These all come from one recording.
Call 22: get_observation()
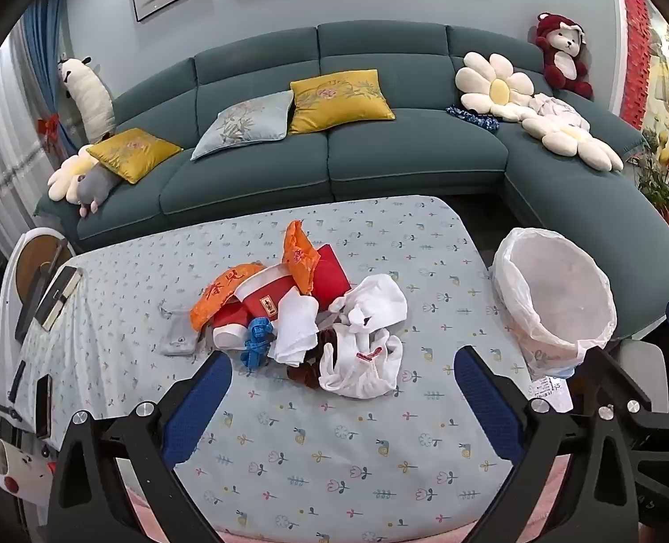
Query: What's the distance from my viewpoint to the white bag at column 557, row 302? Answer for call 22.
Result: The white bag at column 557, row 302 appears at a camera distance of 44 cm.
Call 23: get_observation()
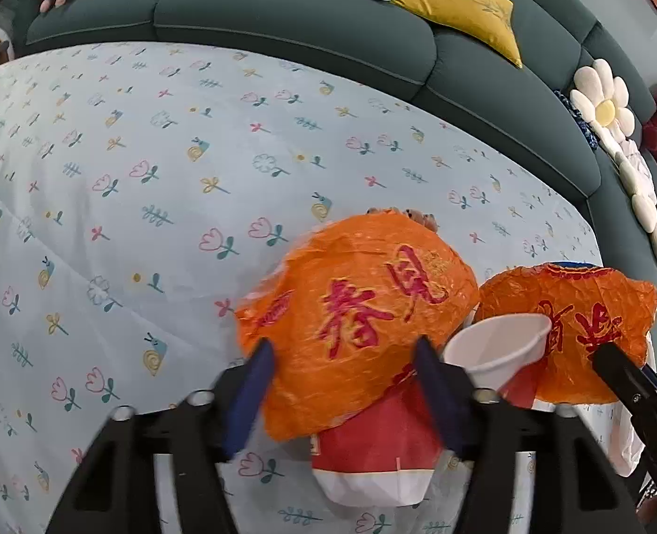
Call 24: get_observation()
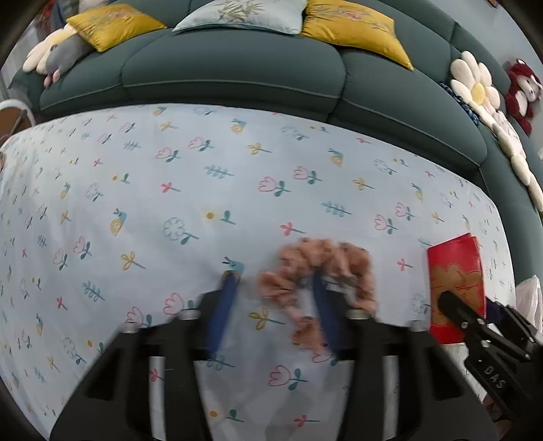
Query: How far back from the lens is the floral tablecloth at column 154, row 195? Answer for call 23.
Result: In camera coordinates, the floral tablecloth at column 154, row 195 has a depth of 16 cm.
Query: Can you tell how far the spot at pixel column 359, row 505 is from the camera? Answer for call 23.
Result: Measured from the camera, the spot at pixel column 359, row 505 is 9 cm away.
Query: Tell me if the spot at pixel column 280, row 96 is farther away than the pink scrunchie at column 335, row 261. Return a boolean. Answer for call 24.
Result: True
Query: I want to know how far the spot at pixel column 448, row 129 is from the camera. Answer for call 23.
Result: The spot at pixel column 448, row 129 sits 27 cm from the camera.
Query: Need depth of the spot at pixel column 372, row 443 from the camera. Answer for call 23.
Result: The spot at pixel column 372, row 443 is at a depth of 11 cm.
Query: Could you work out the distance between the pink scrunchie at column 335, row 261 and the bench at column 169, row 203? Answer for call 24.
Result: A string stretched from the pink scrunchie at column 335, row 261 to the bench at column 169, row 203 would measure 12 cm.
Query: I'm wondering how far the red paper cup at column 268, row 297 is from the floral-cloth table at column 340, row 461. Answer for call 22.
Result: In the real scene, the floral-cloth table at column 340, row 461 and the red paper cup at column 268, row 297 are separated by 23 cm, point to point.
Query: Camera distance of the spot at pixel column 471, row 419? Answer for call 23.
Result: The camera sees the spot at pixel column 471, row 419 at a depth of 7 cm.
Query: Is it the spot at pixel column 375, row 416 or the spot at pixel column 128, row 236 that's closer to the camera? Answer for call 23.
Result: The nearer to the camera, of the spot at pixel column 375, row 416 and the spot at pixel column 128, row 236, is the spot at pixel column 375, row 416.
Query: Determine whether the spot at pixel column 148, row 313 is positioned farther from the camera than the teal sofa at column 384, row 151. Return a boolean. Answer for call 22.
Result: False
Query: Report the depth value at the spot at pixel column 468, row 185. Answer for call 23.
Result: Relative to the camera, the spot at pixel column 468, row 185 sits at a depth of 24 cm.
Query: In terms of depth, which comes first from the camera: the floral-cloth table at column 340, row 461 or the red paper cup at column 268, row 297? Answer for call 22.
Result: Of the two, the floral-cloth table at column 340, row 461 and the red paper cup at column 268, row 297, the one nearest the camera is the floral-cloth table.
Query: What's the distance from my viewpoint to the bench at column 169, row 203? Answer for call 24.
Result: The distance from the camera to the bench at column 169, row 203 comes out to 14 cm.
